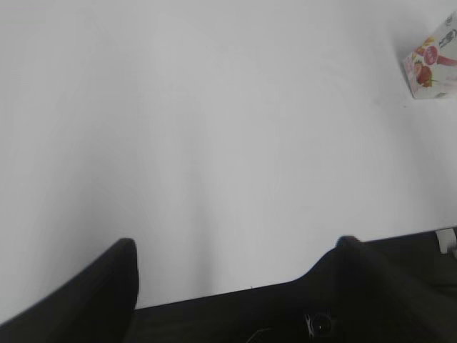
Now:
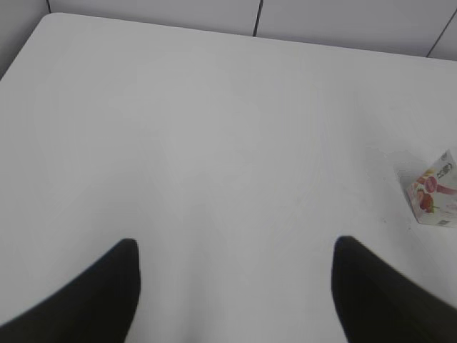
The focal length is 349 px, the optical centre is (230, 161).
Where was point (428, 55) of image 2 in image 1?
out of view
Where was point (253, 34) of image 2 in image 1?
out of view
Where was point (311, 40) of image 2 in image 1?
out of view
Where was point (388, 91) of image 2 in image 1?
out of view
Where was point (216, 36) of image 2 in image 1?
out of view
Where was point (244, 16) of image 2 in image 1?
out of view
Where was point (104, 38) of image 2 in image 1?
out of view
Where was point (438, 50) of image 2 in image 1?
out of view
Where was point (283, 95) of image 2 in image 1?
out of view
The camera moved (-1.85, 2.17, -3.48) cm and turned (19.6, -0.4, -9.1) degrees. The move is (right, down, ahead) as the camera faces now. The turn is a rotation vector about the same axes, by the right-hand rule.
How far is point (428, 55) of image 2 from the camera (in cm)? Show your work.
Match in image 1: out of view, so can't triangulate
Estimated depth ≈ 63.9 cm
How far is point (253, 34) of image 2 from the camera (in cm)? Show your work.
Match in image 1: out of view, so can't triangulate
Estimated depth ≈ 60.9 cm
